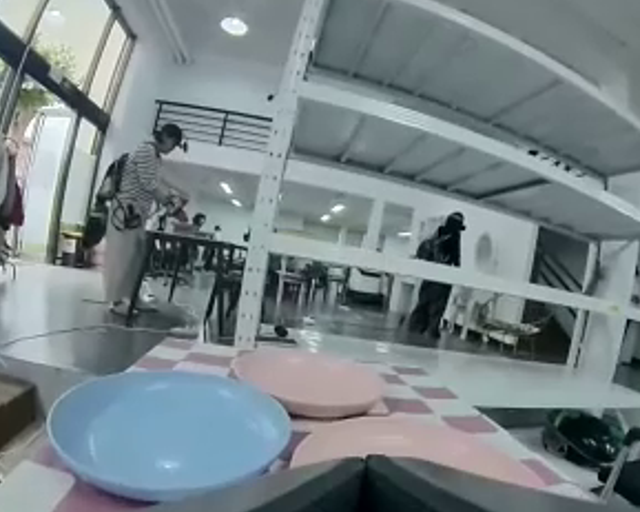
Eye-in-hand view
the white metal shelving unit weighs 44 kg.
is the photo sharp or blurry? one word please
blurry

Please tell me the depth of the blue plate at pixel <167, 428> as seen from the camera. A rough figure will do.
0.3 m.

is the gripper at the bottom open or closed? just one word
closed

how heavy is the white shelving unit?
the white shelving unit weighs 44 kg.

How far does the camera sit from the point at <187, 231>? A rough figure will do.
2.8 m.

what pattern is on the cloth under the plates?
pink and white checks

In this picture, how far from the camera is the point at <69, 205>? A rough figure will do.
4.9 m.

Tell me which of the point at <377, 355> and the point at <80, 291> is more distant from the lens.
The point at <80, 291>.

